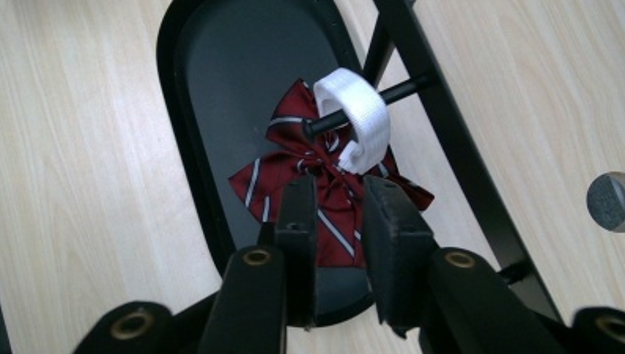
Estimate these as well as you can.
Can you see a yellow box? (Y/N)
N
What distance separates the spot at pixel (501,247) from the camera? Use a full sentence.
The spot at pixel (501,247) has a depth from the camera of 10.7 centimetres.
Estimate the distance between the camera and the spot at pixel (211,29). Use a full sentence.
From where the picture was taken, the spot at pixel (211,29) is about 30.0 centimetres away.
